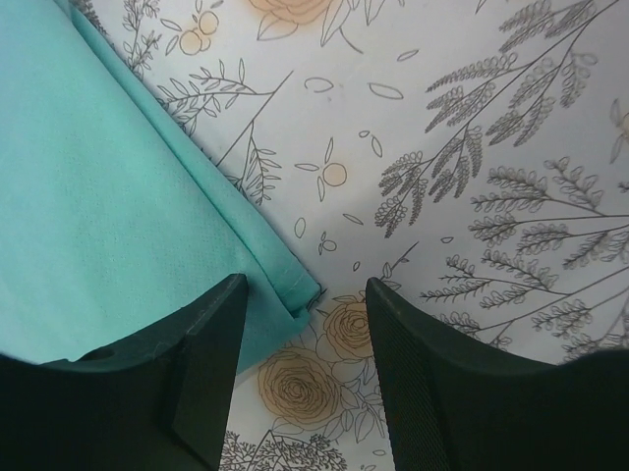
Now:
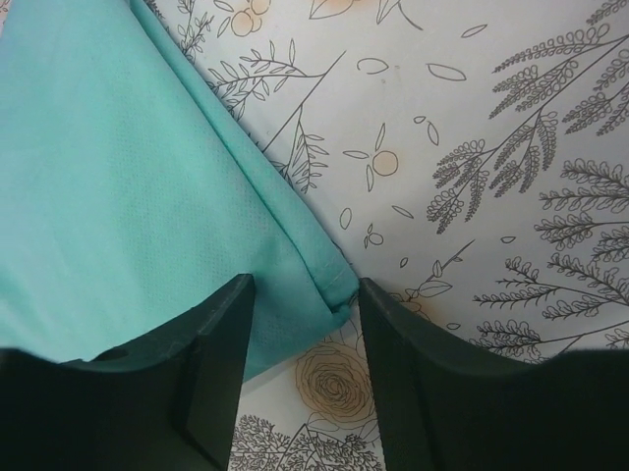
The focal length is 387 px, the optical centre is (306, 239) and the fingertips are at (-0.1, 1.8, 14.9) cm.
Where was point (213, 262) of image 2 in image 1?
[171, 277]
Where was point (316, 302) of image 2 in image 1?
[278, 308]
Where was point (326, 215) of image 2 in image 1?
[282, 225]
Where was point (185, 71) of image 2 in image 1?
[134, 88]
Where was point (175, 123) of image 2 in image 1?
[128, 140]
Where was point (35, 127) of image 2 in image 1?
out of view
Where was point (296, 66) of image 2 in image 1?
[246, 84]
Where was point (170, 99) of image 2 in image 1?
[122, 116]
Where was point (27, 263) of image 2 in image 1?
out of view
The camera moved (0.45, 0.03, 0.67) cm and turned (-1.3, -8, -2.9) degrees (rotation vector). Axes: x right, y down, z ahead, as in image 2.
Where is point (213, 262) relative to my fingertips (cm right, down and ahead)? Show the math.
In image 1: (171, 277)
Lens distortion: small
Without the rotation = (171, 277) rotated by (1.3, 8, 2.9) degrees = (228, 262)
Parallax in x = 228 - 213 = 15 px
Pixels from centre = 228 - 306 = -78 px
Depth = (focal length * move right - pixels from centre * move ahead) / parallax = (387 * 0.45 - (-78) * 0.67) / 15 = (174.15 - (-52.26)) / 15 = 226.41 / 15 = 15.1 cm
Right of the camera = (x - centre x) * depth / focal length = (213 - 306) * 15.1 / 387 = -3.6 cm
Down from the camera = (y - centre y) * depth / focal length = (262 - 239) * 15.1 / 387 = 0.9 cm
From the fingertips = (right, down, depth) - fingertips = (-3.6, 0.9, 15.1) - (-0.1, 1.8, 14.9) = (-3.5, -0.9, 0.2) cm
Is that point where the fingertips would close? maybe
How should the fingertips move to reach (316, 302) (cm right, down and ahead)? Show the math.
In image 1: (278, 308)
Lens distortion: small, but the point shifts too little to triangulate reliably
Estimated depth ~ 14.5 cm
Right of the camera = (x - centre x) * depth / focal length = (316 - 306) * 14.5 / 387 = 0.4 cm
Down from the camera = (y - centre y) * depth / focal length = (302 - 239) * 14.5 / 387 = 2.4 cm
From the fingertips = (right, down, depth) - fingertips = (0.4, 2.4, 14.5) - (-0.1, 1.8, 14.9) = (0.5, 0.6, -0.4) cm
Is that point where the fingertips would close? yes
